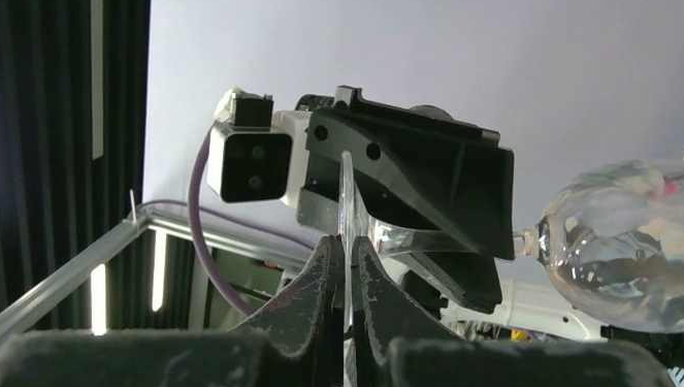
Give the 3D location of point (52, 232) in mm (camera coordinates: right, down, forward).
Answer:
(-1480, 198, 2331)

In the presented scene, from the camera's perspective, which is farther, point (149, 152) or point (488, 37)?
point (149, 152)

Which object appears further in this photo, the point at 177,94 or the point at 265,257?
the point at 265,257

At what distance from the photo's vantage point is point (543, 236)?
6.86 inches

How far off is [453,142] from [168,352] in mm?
191

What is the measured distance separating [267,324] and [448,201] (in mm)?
115

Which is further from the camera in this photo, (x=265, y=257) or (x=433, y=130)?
(x=265, y=257)

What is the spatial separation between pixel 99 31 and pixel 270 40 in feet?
6.250

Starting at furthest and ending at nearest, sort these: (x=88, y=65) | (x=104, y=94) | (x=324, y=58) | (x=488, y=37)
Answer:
1. (x=104, y=94)
2. (x=88, y=65)
3. (x=324, y=58)
4. (x=488, y=37)

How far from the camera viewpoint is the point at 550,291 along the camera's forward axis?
54.3 cm

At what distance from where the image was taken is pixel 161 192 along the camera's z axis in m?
0.950

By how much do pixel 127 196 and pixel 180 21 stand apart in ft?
7.796

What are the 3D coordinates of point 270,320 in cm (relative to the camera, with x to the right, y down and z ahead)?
(-1.2, 2.2, 7.9)

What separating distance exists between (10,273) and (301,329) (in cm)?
260.8

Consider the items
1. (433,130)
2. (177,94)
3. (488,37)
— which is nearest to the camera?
(433,130)

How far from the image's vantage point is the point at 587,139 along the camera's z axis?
741 mm

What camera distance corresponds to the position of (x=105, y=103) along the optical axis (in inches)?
95.92

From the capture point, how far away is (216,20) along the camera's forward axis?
0.772 metres

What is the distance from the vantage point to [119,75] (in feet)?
8.126

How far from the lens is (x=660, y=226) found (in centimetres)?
15.3

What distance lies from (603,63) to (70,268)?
94.1cm

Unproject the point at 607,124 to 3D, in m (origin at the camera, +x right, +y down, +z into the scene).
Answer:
(0.446, -0.116, 0.724)

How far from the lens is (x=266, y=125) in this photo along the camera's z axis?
25.8 cm
